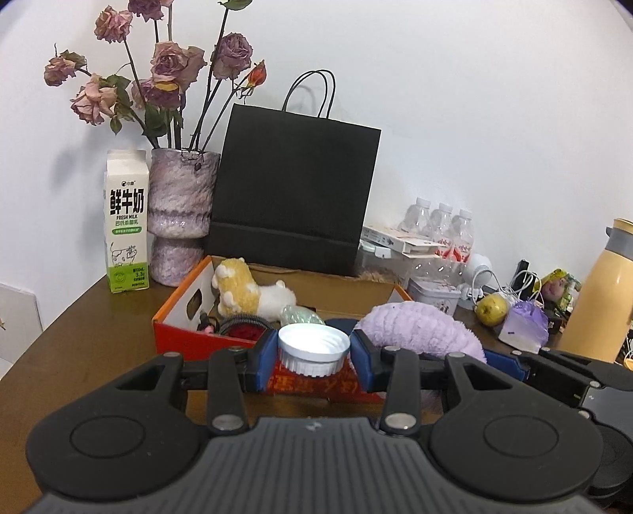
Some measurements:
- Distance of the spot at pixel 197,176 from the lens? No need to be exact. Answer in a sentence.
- From the viewpoint of this photo, the spot at pixel 197,176 is 0.43 metres away.
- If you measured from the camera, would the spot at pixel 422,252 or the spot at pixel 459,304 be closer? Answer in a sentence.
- From the camera's viewpoint, the closer of the spot at pixel 422,252 and the spot at pixel 459,304 is the spot at pixel 422,252.
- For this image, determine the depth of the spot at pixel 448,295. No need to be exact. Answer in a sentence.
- The distance between the lens and the spot at pixel 448,295 is 0.54 metres.
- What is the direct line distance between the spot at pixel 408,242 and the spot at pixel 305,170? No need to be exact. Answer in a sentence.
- As the crow flies, the spot at pixel 408,242 to the spot at pixel 305,170 is 0.21 metres.
